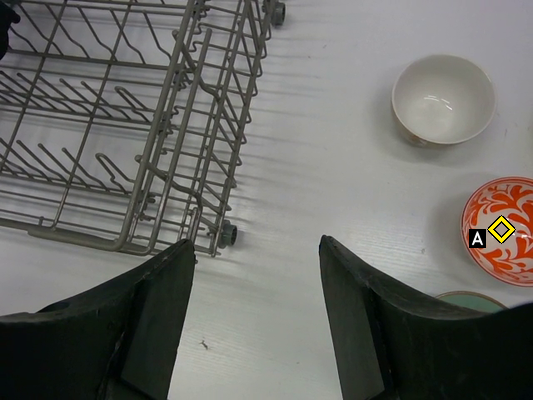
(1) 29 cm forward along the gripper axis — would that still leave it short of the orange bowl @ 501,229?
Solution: no
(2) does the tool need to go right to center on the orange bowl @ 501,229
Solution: yes
